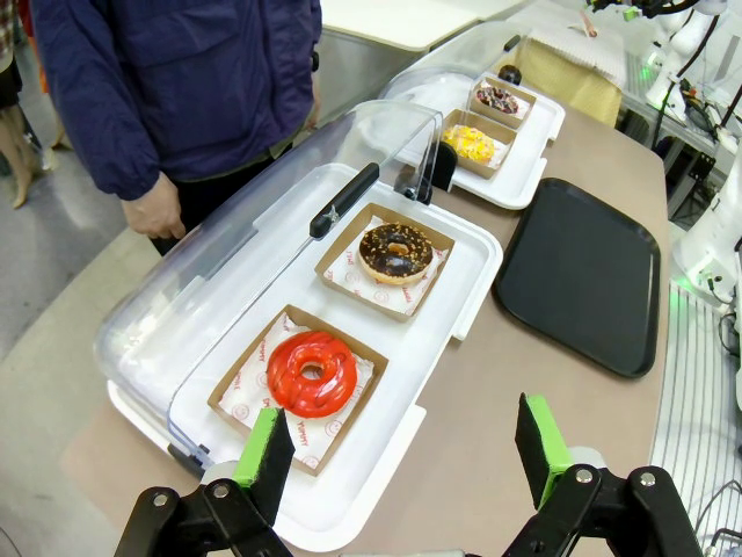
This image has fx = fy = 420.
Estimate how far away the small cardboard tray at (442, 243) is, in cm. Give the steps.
Actual span ≈ 13.6 cm
Edge pixels: (337, 237), (434, 283)
Span in pixels = √((434 - 337)² + (283 - 237)²) = 107 px
Distance from the camera = focal length · actual span / span in pixels = 420 · 13.6 / 107 = 53.4 cm
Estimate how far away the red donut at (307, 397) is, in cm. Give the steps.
Actual span ≈ 8.7 cm
Edge pixels: (268, 374), (356, 374)
Span in pixels = 356 - 268 = 88 px
Distance from the camera = focal length · actual span / span in pixels = 420 · 8.7 / 88 = 41.5 cm
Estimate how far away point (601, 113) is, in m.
1.019
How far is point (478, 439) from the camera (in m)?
0.417
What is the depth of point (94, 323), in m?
1.344
